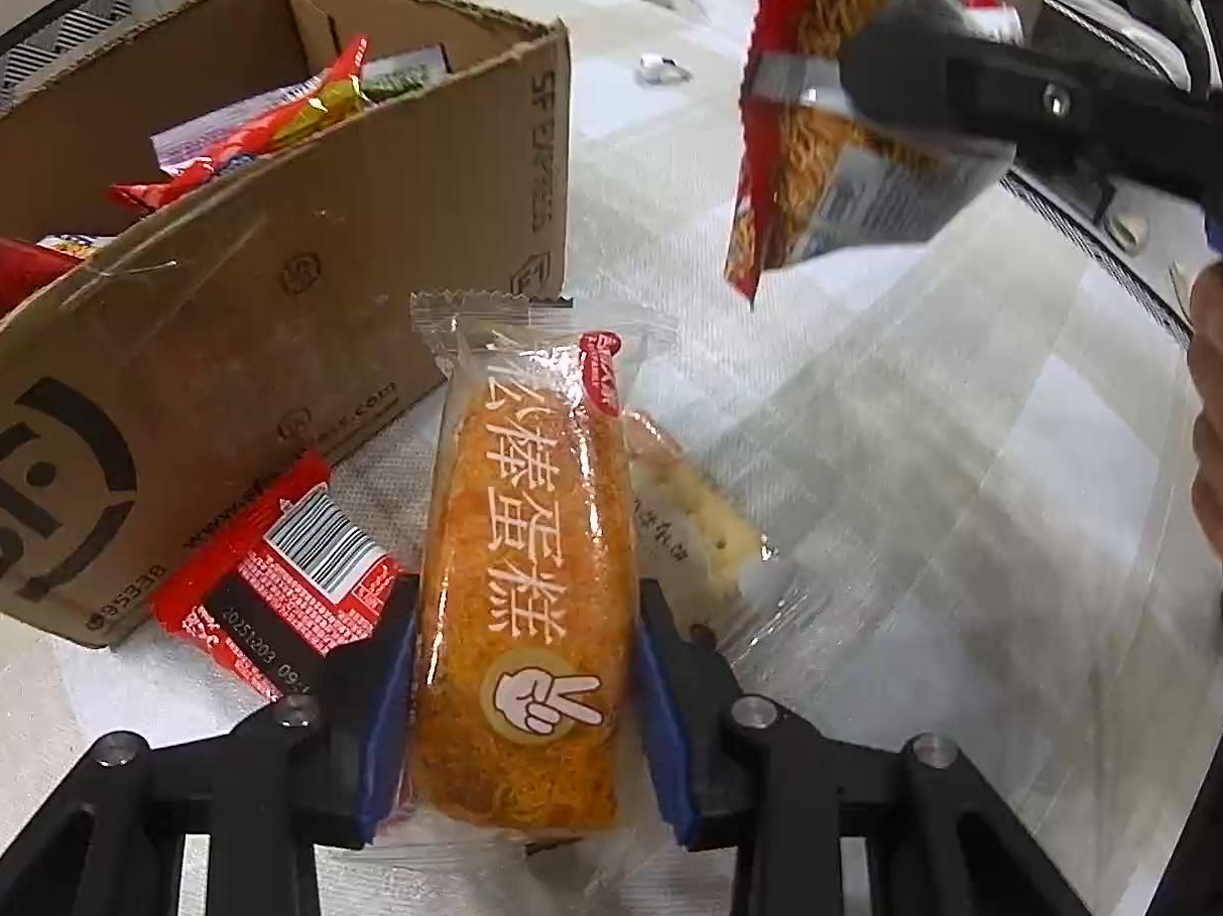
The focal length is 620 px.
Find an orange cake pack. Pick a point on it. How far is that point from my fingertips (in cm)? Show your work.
Where the fingertips would meet: at (525, 600), depth ≈ 13.1 cm
Orange cake pack: at (524, 598), depth ≈ 11.1 cm
Forward = object depth − fingertip depth = 11.1 − 13.1 = -2.0 cm
Right of the fingertips ≈ 0.0 cm
Down from the fingertips ≈ -0.6 cm
Straight-line distance = √(forward² + right² + down²) = √((-2.0)² + 0.0² + (-0.6)²) = 2.1 cm
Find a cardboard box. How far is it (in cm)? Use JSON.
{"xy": [222, 325], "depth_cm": 14.5}
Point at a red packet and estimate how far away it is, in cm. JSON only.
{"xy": [282, 577], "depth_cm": 18.4}
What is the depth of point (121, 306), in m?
0.119
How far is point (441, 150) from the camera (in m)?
0.158
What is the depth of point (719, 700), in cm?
8.4
